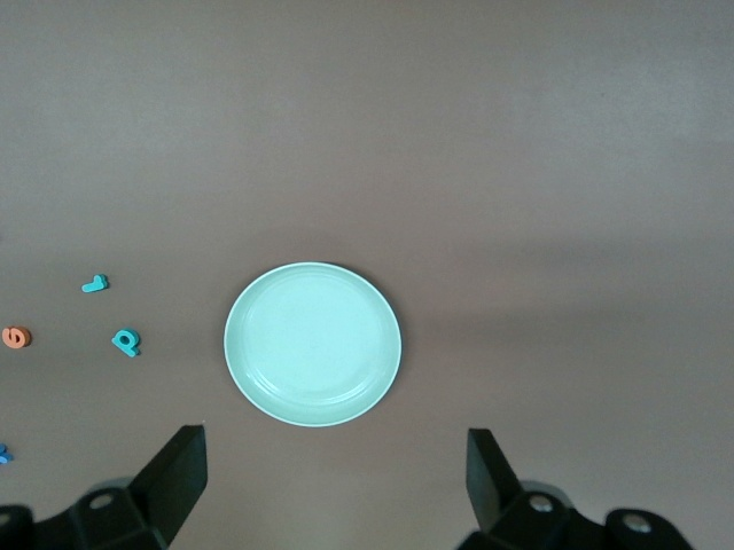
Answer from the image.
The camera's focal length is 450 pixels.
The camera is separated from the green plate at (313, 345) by 20.4 inches.
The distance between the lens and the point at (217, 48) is 17.6 inches.
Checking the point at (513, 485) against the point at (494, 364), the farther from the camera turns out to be the point at (494, 364).
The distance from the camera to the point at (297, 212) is 19.1 inches.
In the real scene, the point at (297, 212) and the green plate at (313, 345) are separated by 6.1 inches, point to point.
